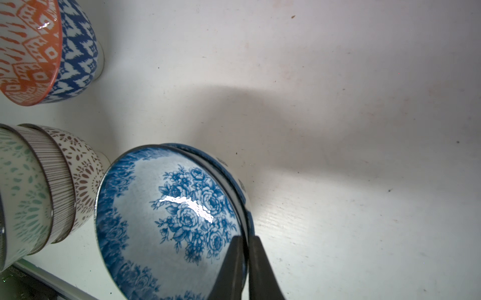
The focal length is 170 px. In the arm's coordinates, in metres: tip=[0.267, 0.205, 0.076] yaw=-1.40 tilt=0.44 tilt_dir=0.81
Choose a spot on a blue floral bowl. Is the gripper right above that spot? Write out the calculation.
Blue floral bowl: at (169, 221)
Spot straight below the gripper: (261, 197)
Offset right in the image ~ -0.075 m
Offset up in the image ~ -0.015 m
Image right, in the arm's axes = (cos(yaw), sin(yaw)) = (cos(-1.40), sin(-1.40)) = (0.170, -0.985)
Image up, in the arm's axes = (-sin(yaw), cos(yaw)) = (0.985, 0.170)
Move = offset right * image right + offset up * image up = -0.075 * (0.170, -0.985) + (-0.015) * (0.985, 0.170) = (-0.028, 0.071) m
Target = tip + move = (0.267, 0.205) + (-0.028, 0.071) = (0.239, 0.276) m
Length of the move = sqrt((-0.028)**2 + 0.071**2) = 0.076 m
Lined up (within 0.02 m)? 0.076 >= 0.02, so no
